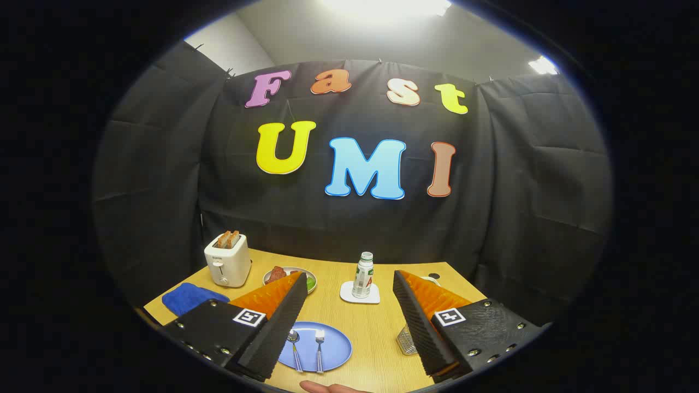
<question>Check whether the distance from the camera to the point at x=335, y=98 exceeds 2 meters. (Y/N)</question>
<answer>N</answer>
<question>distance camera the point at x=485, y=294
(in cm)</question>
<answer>The depth is 64.7 centimeters.</answer>
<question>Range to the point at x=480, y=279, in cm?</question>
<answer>Close to 72.7 centimeters.</answer>
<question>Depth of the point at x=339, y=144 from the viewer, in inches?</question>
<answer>The depth is 30.4 inches.</answer>
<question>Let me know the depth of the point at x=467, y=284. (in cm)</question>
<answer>Around 60.7 centimeters.</answer>
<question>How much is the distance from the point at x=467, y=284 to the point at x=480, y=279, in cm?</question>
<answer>Approximately 23.9 centimeters.</answer>
